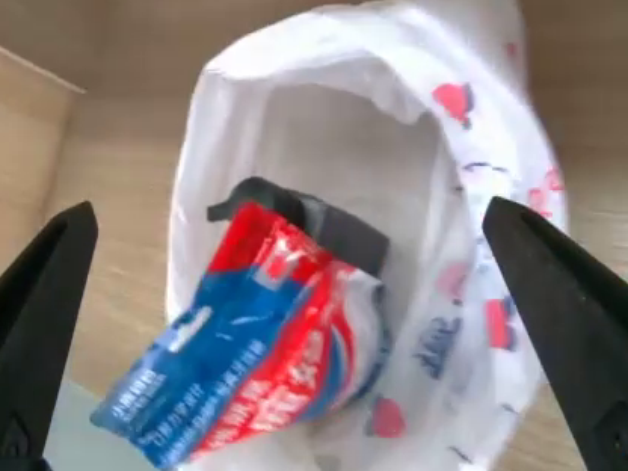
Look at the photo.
shallower of the spot at (160, 156) and the spot at (479, 150): the spot at (479, 150)
nearer to lens (the spot at (532, 435) / the spot at (568, 88)): the spot at (532, 435)
viewer distance to the spot at (184, 326): 0.242 meters
the spot at (328, 468) distance from viewpoint: 0.334 meters
the spot at (193, 326) depth from viewpoint: 0.242 meters
the spot at (328, 468) to the spot at (193, 326) straight line: 0.162 meters
